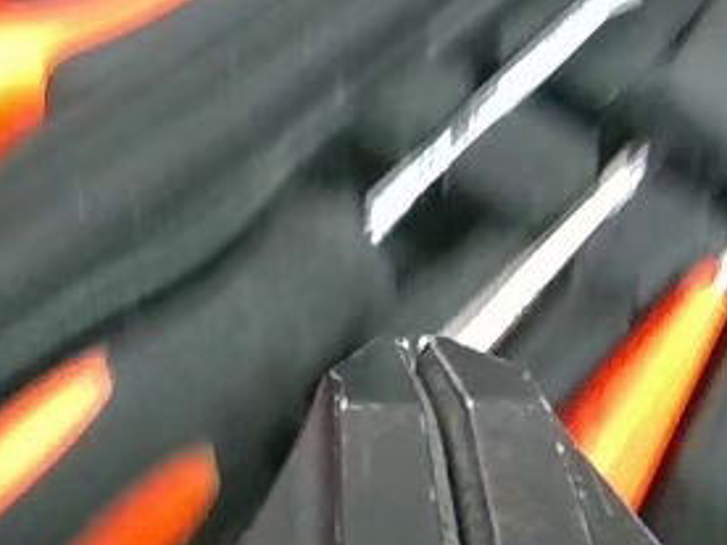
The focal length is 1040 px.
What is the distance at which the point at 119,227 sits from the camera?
0.128 metres

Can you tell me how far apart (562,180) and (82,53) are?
0.229 feet

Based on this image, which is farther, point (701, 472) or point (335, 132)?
point (335, 132)

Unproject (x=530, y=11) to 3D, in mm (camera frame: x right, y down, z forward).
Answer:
(28, -44, 179)

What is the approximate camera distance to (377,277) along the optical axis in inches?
5.29

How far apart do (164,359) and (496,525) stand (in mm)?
62

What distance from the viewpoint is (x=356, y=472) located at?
6.9 centimetres

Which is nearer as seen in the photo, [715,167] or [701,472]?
[701,472]

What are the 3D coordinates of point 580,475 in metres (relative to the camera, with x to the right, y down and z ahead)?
(0.015, 0.014, 0.071)

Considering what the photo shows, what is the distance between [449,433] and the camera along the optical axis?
0.246 feet

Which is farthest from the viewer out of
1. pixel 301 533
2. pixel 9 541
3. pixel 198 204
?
pixel 198 204

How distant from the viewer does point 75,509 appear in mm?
105

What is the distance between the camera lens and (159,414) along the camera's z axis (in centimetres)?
11.3

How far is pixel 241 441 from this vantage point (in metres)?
0.118

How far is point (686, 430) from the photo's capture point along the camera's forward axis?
0.411ft

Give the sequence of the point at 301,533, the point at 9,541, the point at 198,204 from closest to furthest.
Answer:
the point at 301,533 < the point at 9,541 < the point at 198,204

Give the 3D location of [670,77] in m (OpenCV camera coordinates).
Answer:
(0.046, -0.029, 0.160)

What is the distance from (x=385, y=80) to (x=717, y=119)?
4.9 centimetres

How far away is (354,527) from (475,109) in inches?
4.12

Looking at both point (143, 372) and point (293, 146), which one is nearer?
point (143, 372)

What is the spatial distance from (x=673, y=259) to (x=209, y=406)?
66mm

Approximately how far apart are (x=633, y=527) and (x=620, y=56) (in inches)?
4.72

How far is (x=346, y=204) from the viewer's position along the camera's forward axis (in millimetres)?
143
